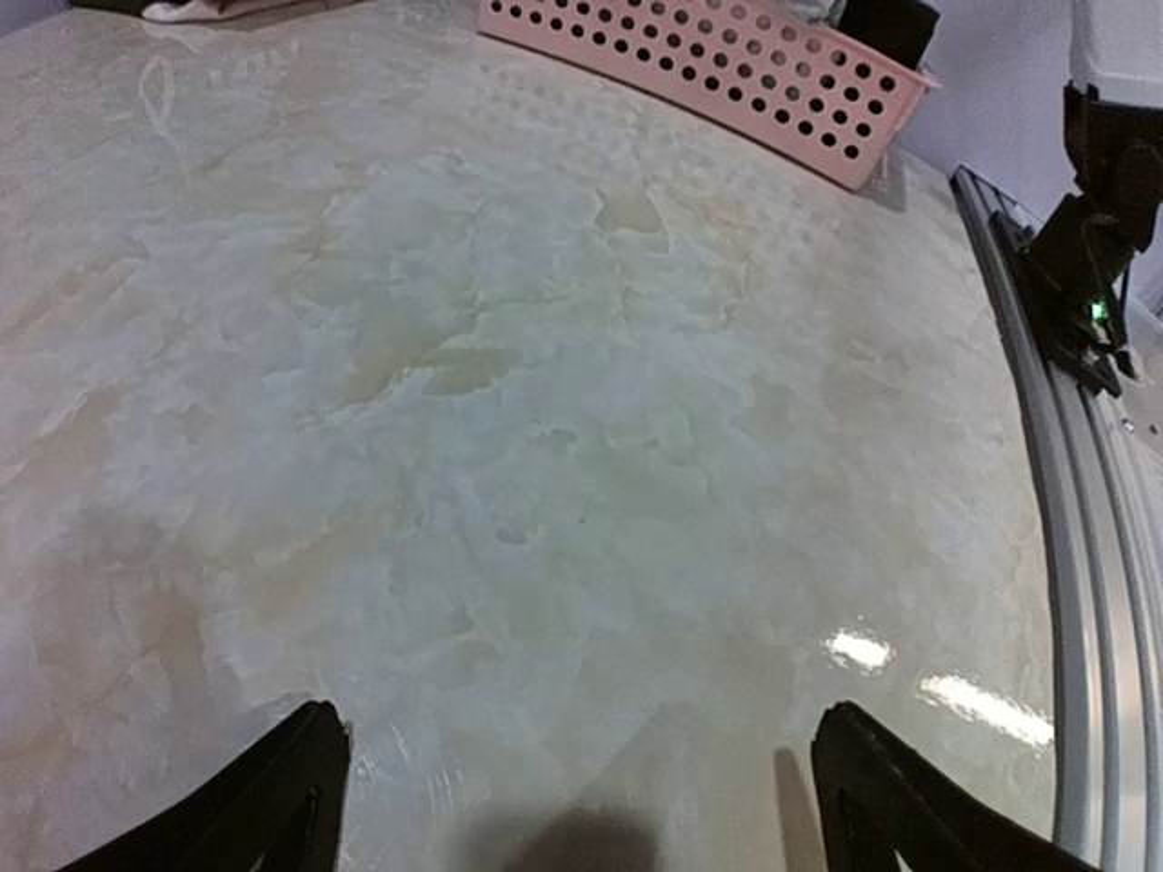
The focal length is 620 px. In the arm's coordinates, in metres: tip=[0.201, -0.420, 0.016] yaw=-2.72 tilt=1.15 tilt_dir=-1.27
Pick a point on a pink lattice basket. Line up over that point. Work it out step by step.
Pink lattice basket: at (789, 82)
Where the gripper would land: (557, 761)
Offset right in the image: about 0.111 m
Offset up in the image: about 0.314 m
Image right, in the arm's axes = (cos(yaw), sin(yaw)) = (cos(-2.72), sin(-2.72)) = (-0.912, -0.409)
Image up, in the arm's axes = (-sin(yaw), cos(yaw)) = (0.409, -0.912)
Move = offset right * image right + offset up * image up = 0.111 * (-0.912, -0.409) + 0.314 * (0.409, -0.912) = (0.027, -0.332) m
New position = tip + move = (0.201, -0.420) + (0.027, -0.332) = (0.228, -0.752) m
Distance to move = sqrt(0.027^2 + (-0.332)^2) = 0.333 m
Already lined up (within 0.02 m)? 0.333 >= 0.02, so no
